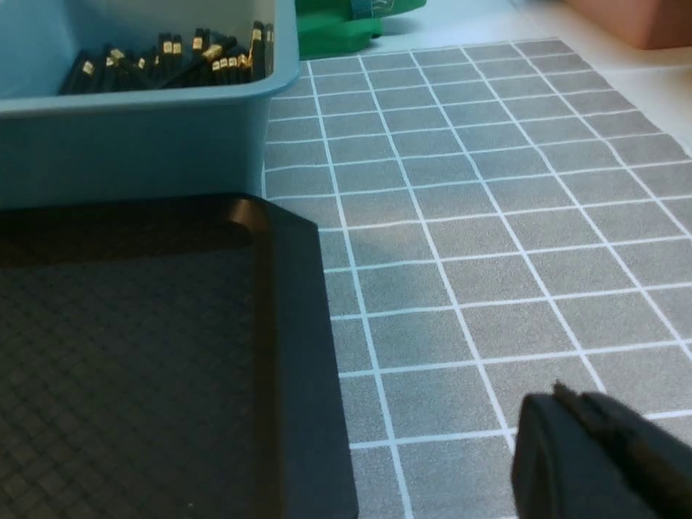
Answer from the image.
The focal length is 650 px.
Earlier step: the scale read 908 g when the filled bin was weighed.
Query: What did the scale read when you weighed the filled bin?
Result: 908 g
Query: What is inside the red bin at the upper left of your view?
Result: The bin is blue, holding black and gold pieces.
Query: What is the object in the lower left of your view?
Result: It is a black tray with a textured bottom.
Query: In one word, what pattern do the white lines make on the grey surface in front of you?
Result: Grid
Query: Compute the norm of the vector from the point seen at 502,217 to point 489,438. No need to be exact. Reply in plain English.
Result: The estimated distance from point 489,438 to the point seen at 502,217 is 15 cm.
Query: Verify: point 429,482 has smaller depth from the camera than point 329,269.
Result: Yes
